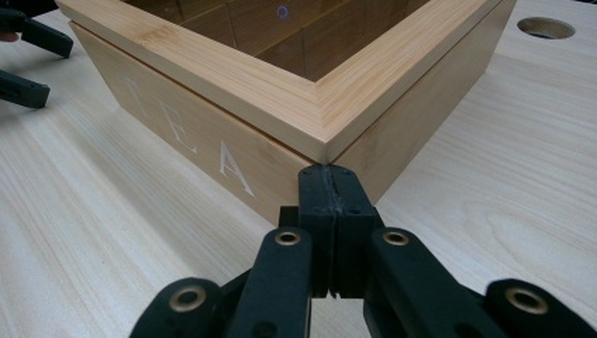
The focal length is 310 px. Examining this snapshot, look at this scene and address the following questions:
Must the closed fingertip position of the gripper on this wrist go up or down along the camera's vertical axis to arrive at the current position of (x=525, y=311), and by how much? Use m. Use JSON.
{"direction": "down", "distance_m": 0.016}

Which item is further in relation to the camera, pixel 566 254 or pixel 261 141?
pixel 566 254

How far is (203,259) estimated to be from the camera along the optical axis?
169 mm

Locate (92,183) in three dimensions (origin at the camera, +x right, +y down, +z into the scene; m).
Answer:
(-0.143, 0.010, 0.211)

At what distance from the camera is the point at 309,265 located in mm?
62

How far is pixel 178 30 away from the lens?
14.9 cm

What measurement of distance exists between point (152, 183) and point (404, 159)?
0.547 ft

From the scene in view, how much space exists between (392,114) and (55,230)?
20.8 centimetres

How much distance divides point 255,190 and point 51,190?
0.506 ft

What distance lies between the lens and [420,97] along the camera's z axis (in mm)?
149

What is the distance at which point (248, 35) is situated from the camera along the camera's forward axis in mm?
240

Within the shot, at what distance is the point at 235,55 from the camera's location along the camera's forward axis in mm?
120

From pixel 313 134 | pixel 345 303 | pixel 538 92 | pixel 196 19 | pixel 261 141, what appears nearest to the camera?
pixel 313 134

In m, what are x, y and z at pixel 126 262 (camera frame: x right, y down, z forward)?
(-0.096, 0.052, 0.170)

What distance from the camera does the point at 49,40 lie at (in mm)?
320

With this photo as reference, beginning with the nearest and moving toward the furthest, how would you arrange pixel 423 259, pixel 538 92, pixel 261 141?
1. pixel 423 259
2. pixel 261 141
3. pixel 538 92

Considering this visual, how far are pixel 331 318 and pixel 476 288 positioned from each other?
7.4 centimetres

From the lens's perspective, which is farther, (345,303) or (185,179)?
(185,179)

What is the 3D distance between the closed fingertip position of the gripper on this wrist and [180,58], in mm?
77

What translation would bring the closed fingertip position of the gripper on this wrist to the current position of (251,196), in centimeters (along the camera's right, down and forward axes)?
(-3.5, 0.7, 6.3)

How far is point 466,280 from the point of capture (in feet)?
0.50

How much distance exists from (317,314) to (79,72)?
338mm

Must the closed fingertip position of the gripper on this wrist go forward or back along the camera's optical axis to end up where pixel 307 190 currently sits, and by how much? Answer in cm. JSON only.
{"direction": "back", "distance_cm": 2.9}

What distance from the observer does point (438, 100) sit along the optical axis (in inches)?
7.34

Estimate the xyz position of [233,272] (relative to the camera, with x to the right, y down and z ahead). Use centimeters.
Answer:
(-3.4, 5.5, 16.3)

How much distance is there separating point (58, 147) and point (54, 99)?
78 mm

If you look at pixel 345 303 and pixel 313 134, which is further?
pixel 345 303
